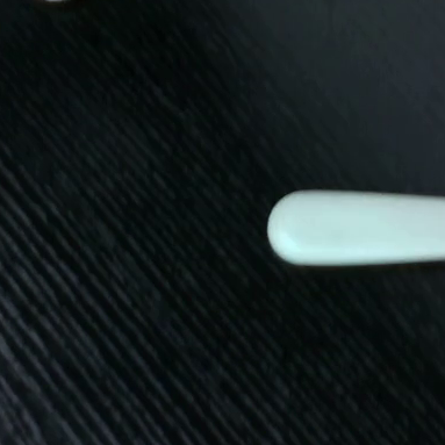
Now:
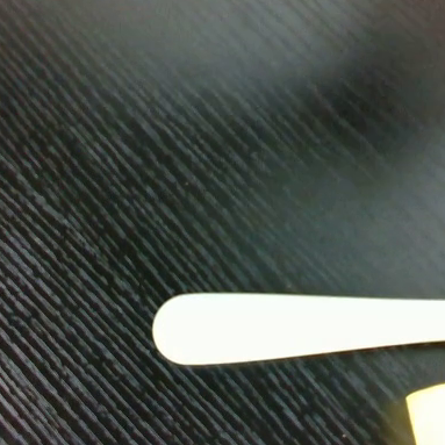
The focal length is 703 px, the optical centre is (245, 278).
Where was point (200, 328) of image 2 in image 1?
[316, 228]
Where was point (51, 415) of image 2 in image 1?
[163, 307]
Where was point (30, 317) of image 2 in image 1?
[146, 211]
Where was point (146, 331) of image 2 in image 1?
[259, 230]
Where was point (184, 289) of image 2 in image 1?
[298, 188]
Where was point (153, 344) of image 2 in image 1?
[267, 243]
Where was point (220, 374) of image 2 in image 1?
[332, 278]
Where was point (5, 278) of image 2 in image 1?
[121, 170]
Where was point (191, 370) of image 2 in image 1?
[304, 271]
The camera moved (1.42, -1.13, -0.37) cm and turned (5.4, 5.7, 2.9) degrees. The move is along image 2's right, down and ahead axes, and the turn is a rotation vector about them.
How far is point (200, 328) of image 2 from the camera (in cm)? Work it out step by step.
Same point in image 1: (316, 228)
Lens distortion: small
Corrected for the turn = (316, 228) rotated by (-5.4, -5.7, -2.9) degrees = (245, 293)
Parallax in x = 245 - 200 = 45 px
Pixels from centre = 245 - 245 = 0 px
Depth = (focal length × move right - pixels from centre × move ahead) / parallax = (703 × 1.42 - 0 × (-0.37)) / 45 = (998.26 - 0) / 45 = 998.26 / 45 = 22.2 cm
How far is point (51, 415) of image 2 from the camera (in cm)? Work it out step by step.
Same point in image 1: (163, 307)
Lens distortion: small
Corrected for the turn = (163, 307) rotated by (-5.4, -5.7, -2.9) degrees = (93, 381)
Parallax in x = 93 - 51 = 42 px
Pixels from centre = 93 - 245 = -152 px
Depth = (focal length × move right - pixels from centre × move ahead) / parallax = (703 × 1.42 - (-152) × (-0.37)) / 42 = (998.26 - 56.24) / 42 = 942.02 / 42 = 22.4 cm
